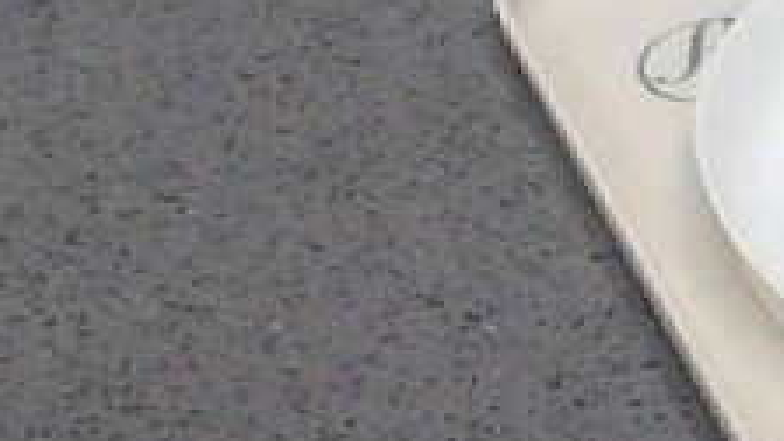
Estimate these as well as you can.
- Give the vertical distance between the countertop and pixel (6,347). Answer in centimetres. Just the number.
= 0.0
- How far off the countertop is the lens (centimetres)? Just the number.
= 23.8
